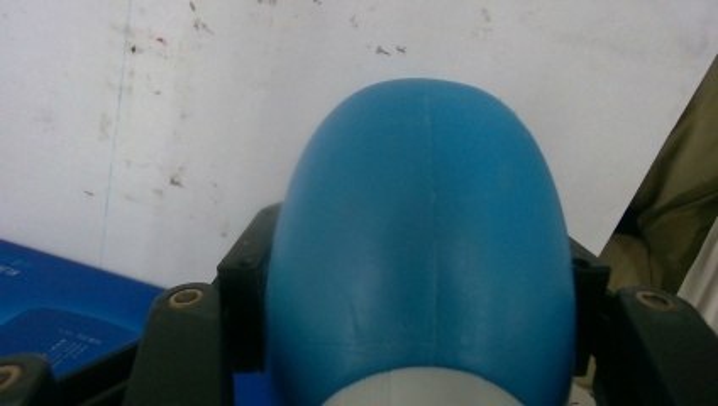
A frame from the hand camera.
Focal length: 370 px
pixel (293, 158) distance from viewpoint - 0.216 metres
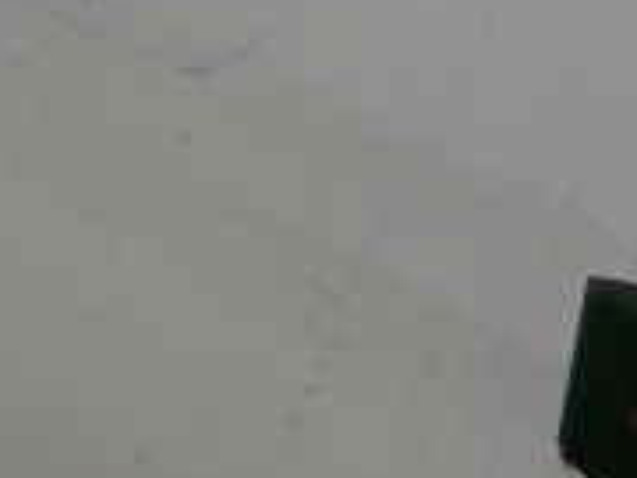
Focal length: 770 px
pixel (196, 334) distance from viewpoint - 0.339 metres
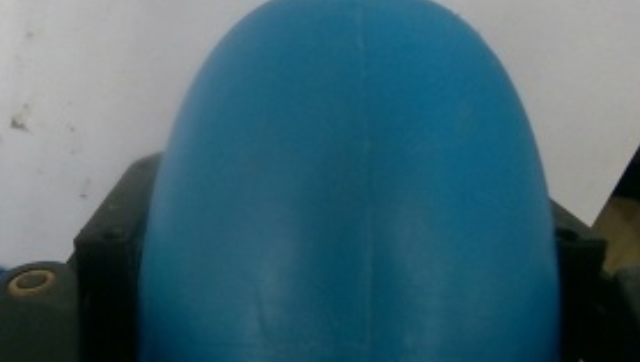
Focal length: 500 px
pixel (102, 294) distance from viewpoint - 0.074 metres
